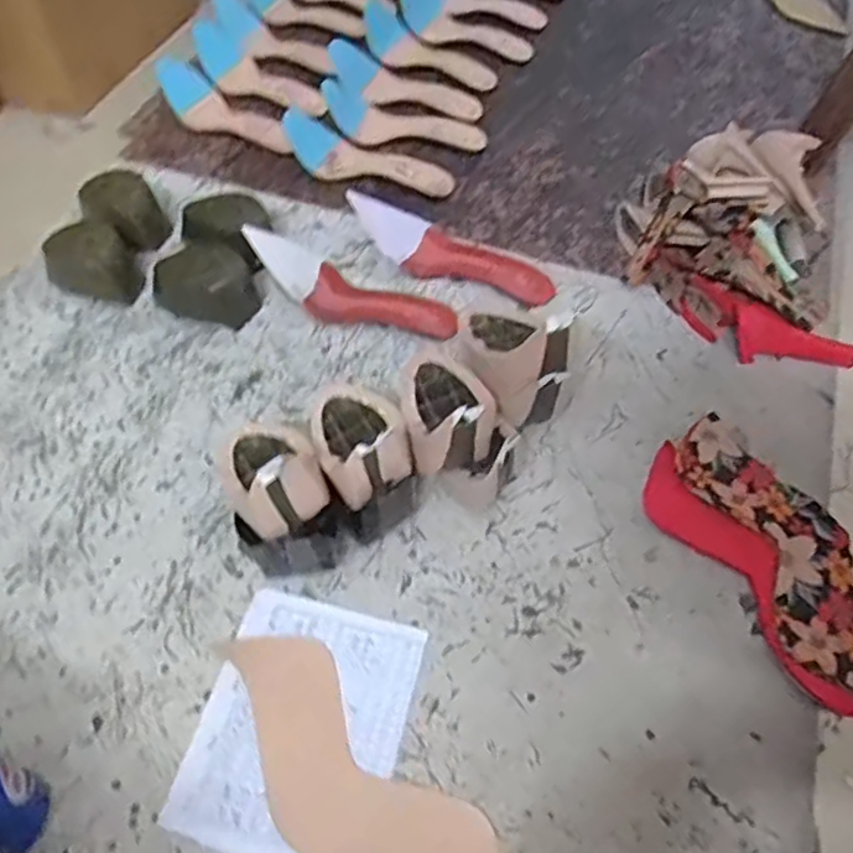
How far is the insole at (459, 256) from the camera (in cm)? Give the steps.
Endpoints: (349, 206), (556, 291)
Physical span: about 25.0 cm
Span in the image = sqrt((556 - 349)^2 + (291 - 206)^2) = 224 px
Focal length: about 740 px
Distance = focal length * physical span / span in the image = 740 * 25.0 / 224 = 82.6 cm
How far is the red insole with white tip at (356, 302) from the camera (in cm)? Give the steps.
Endpoints: (242, 232), (459, 322)
Physical span: about 25.0 cm
Span in the image = sqrt((459 - 242)^2 + (322 - 232)^2) = 235 px
Distance = focal length * physical span / span in the image = 740 * 25.0 / 235 = 78.7 cm
